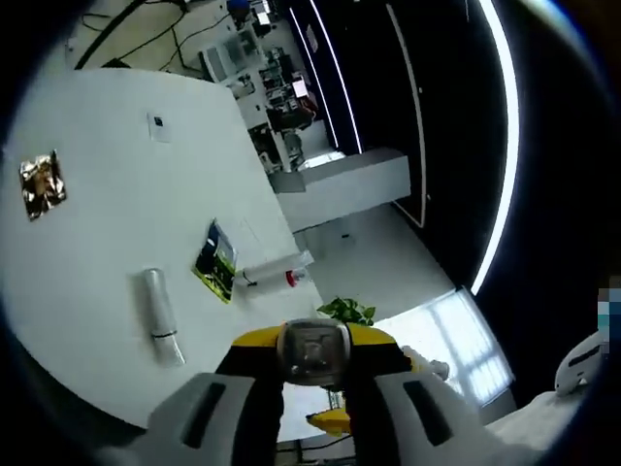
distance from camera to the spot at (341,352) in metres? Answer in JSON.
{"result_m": 0.07}

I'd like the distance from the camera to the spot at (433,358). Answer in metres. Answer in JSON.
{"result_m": 1.83}

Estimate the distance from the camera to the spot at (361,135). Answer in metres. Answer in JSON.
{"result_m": 4.39}

